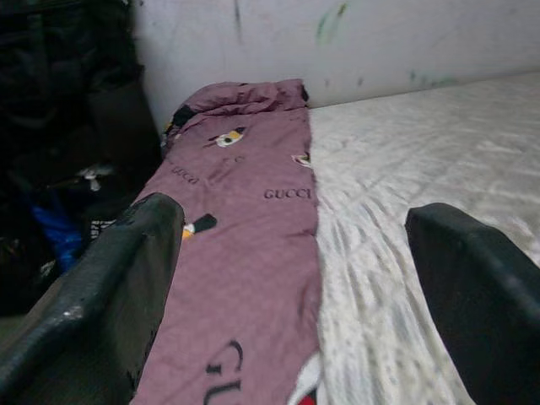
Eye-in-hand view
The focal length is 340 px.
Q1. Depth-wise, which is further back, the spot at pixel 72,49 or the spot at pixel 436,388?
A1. spot at pixel 72,49

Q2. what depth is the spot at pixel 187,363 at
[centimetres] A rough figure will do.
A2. 40

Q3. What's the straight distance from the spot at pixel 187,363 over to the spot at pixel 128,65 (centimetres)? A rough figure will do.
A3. 87

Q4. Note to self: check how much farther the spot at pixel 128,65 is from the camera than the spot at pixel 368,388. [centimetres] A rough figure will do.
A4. 62

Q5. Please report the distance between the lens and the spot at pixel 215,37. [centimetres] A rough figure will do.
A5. 119

